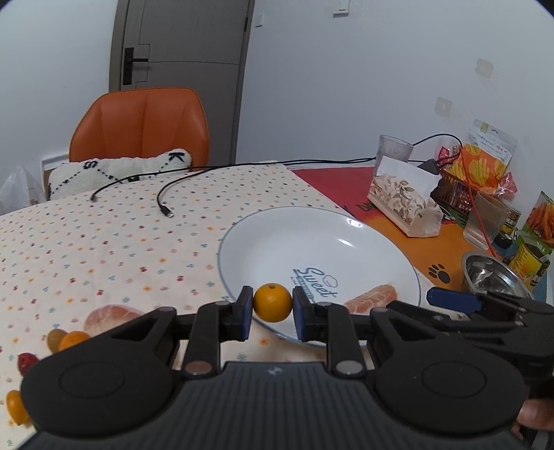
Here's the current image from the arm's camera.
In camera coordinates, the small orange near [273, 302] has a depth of 142 mm.
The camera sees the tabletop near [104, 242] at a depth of 275 mm.
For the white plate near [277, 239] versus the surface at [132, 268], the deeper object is the white plate near [277, 239].
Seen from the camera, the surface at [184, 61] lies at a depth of 1265 mm.
